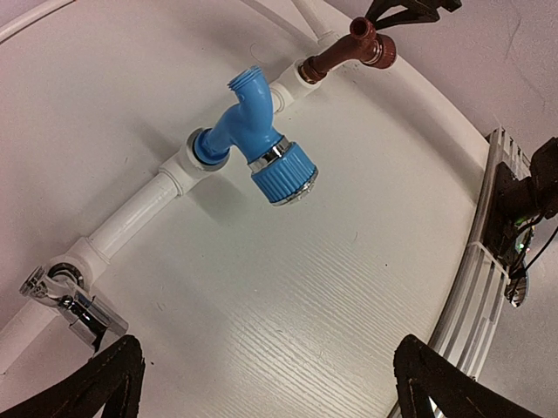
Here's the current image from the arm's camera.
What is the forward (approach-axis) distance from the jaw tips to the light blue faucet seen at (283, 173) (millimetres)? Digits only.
109

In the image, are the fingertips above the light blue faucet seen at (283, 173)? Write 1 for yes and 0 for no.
0

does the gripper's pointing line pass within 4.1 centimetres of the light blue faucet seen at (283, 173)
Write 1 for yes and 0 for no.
1

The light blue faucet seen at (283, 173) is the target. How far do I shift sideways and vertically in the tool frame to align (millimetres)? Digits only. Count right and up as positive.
(7, 26)

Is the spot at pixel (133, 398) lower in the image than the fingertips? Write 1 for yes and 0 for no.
1

